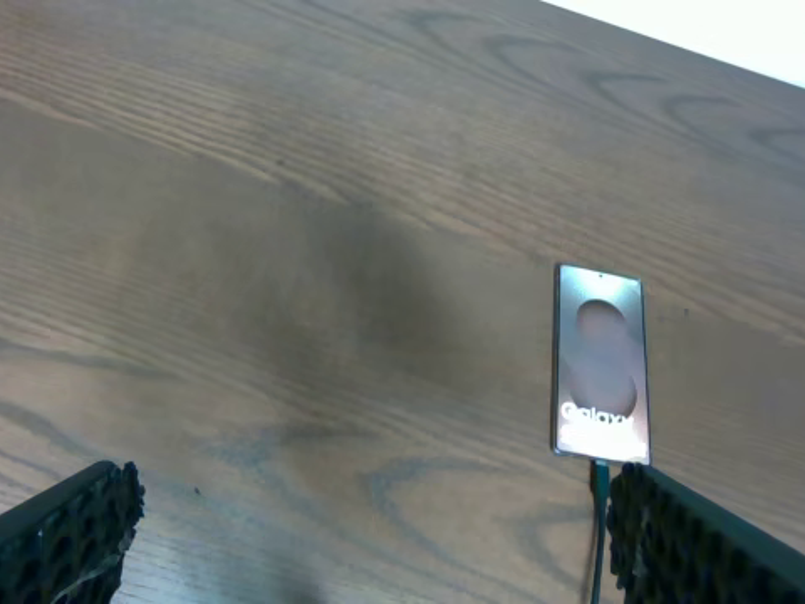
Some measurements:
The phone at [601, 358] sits 392 millimeters from the gripper's fingertips.
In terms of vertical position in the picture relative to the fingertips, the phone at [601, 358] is further up.
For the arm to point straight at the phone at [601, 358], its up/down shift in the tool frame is 163 millimeters down.
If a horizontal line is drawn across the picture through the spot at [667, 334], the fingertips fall below it.
